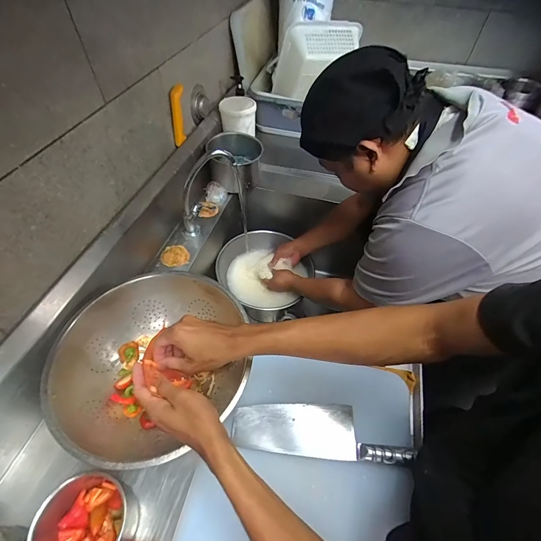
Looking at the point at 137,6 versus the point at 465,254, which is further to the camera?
the point at 137,6

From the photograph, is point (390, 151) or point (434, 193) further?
point (390, 151)

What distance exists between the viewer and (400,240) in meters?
0.48

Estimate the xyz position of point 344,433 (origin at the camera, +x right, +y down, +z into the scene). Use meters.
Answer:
(0.127, 0.282, 0.516)

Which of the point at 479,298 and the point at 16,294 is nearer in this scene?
the point at 479,298

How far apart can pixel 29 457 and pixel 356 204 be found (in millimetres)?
921

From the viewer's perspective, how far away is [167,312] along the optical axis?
0.65 metres

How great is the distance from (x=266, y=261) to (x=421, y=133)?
0.60 meters

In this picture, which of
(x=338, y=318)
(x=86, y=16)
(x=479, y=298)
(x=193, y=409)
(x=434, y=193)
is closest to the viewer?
(x=479, y=298)

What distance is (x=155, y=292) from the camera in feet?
2.03

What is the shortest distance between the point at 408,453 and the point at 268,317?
63.1 cm

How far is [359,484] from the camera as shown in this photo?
47.7 centimetres

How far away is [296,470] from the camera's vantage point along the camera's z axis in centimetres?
48.2

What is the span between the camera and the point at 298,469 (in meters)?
0.48

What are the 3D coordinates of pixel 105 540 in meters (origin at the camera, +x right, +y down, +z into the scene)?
(-0.240, 0.394, 0.436)

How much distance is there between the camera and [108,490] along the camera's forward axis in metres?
0.48

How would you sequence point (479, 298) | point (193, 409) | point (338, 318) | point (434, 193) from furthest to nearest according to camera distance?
point (434, 193) > point (338, 318) > point (193, 409) > point (479, 298)

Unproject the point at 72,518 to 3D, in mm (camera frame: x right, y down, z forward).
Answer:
(-291, 364, 440)

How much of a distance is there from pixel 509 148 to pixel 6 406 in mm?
971

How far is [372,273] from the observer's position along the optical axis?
0.57 metres

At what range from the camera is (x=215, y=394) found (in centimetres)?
56.5

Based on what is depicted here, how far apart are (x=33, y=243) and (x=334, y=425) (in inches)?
23.45

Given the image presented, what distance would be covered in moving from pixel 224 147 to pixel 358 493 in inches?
37.84
